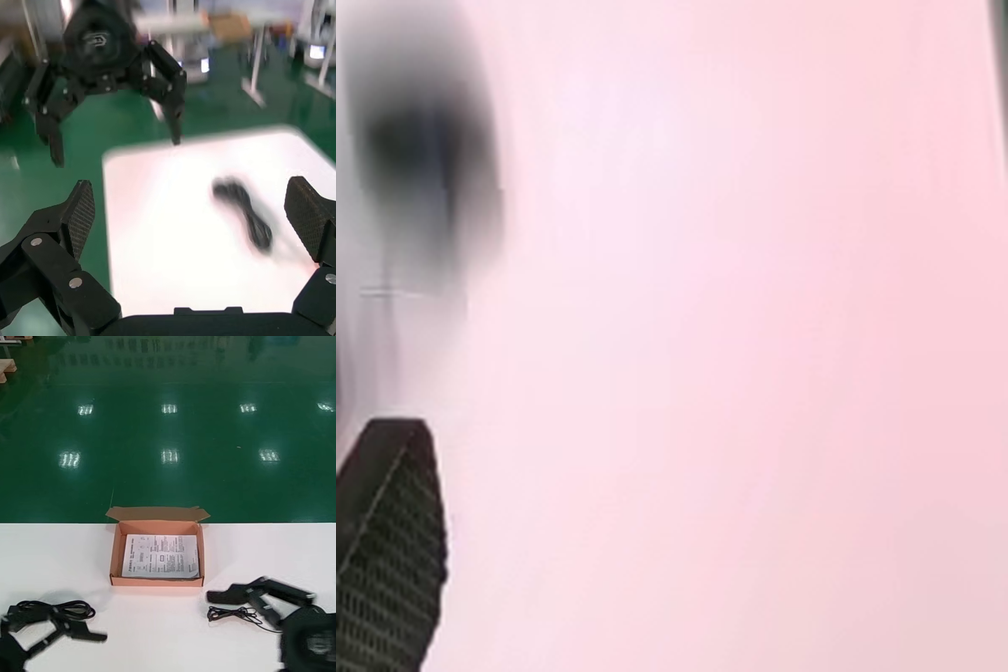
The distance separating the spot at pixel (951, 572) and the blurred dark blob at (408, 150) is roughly 195 mm.
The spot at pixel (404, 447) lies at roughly 150 mm from the camera.
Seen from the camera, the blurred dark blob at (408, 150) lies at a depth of 431 mm.
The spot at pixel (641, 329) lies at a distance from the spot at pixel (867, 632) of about 102 mm.
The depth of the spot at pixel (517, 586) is 388 mm.
